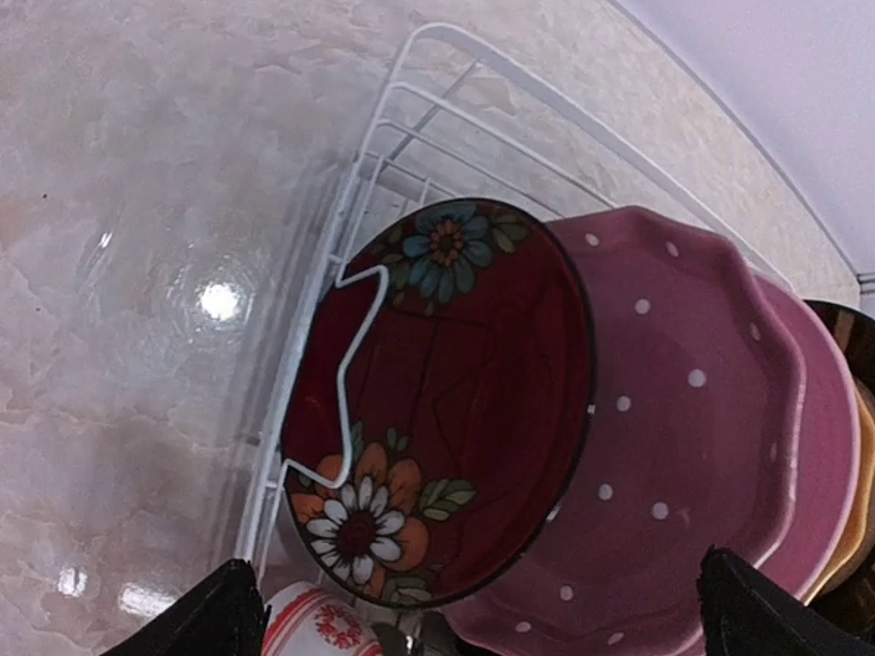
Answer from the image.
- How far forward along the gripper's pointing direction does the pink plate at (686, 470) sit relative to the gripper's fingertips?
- Estimated 6.0 cm.
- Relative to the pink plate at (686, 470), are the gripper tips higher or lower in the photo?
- In the photo, the gripper tips appear lower than the pink plate at (686, 470).
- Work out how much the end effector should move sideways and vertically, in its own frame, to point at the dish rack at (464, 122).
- To center the dish rack at (464, 122) on the tool axis, the gripper moves 0.4 cm to the left and 7.0 cm up.
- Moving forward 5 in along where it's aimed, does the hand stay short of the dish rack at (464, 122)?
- Yes
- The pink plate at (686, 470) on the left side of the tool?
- No
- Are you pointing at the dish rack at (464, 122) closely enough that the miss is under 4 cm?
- No
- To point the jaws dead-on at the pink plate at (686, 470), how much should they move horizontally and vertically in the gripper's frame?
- You'd move 7.1 cm to the right and 2.4 cm down.
